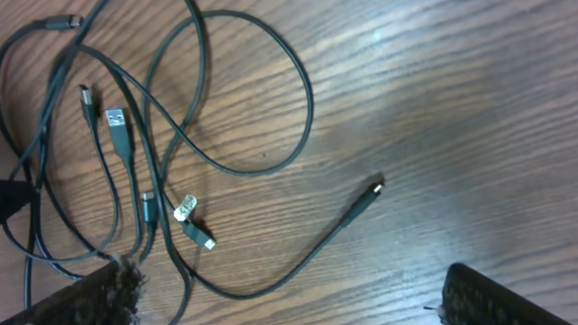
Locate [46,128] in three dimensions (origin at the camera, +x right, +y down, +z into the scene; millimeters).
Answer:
(-222, -31, 302)

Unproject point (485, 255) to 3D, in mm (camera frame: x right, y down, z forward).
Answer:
(125, 59, 205)

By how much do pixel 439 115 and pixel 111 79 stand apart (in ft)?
0.807

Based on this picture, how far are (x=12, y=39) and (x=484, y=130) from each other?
0.377 m

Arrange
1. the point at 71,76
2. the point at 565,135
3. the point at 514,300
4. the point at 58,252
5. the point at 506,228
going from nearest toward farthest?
the point at 514,300 < the point at 565,135 < the point at 506,228 < the point at 71,76 < the point at 58,252

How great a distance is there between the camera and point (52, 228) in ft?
1.116

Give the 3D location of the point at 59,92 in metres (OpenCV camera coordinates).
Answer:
(-0.200, -0.061, 0.286)

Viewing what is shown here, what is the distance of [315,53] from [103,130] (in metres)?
0.196

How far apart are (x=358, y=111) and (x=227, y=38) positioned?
0.101 metres

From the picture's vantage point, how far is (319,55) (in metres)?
0.206

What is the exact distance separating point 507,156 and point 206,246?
225 millimetres

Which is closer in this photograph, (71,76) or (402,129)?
(402,129)

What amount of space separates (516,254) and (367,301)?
0.104 meters

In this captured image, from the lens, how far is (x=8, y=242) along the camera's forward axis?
37.1cm

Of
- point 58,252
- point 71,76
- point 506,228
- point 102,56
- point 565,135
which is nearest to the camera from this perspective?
point 565,135

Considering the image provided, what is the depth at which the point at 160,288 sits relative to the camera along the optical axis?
1.019 ft

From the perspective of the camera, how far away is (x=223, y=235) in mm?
269

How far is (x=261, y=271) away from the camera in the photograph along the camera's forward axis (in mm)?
266

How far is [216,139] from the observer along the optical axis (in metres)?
0.247

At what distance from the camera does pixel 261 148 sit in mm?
237

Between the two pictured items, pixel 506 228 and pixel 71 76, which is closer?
pixel 506 228

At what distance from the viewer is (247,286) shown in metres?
0.275

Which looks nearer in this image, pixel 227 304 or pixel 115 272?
pixel 115 272
